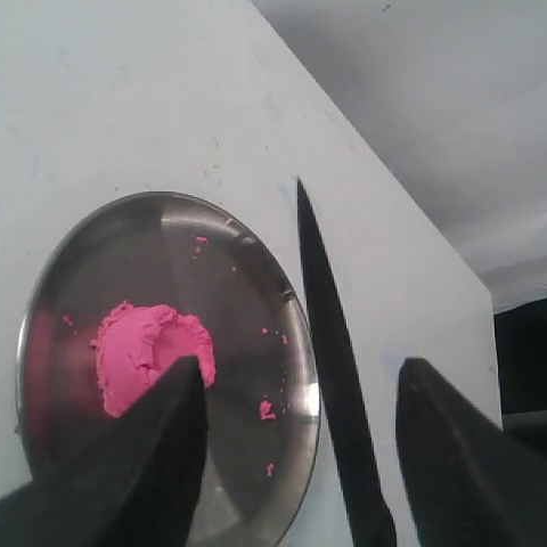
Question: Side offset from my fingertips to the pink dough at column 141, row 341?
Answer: Left: 3.6 inches.

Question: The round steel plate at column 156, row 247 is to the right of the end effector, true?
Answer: No.

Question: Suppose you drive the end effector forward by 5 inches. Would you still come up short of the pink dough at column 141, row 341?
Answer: Yes.

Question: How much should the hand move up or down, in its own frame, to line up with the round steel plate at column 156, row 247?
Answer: Down: 2.7 inches.

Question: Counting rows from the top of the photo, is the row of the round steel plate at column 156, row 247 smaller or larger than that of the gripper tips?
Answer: Smaller.

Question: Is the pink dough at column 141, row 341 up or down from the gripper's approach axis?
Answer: Down.

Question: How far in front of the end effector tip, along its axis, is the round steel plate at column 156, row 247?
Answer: 10.7 inches.

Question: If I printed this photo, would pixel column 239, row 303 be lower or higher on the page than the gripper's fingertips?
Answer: Higher.

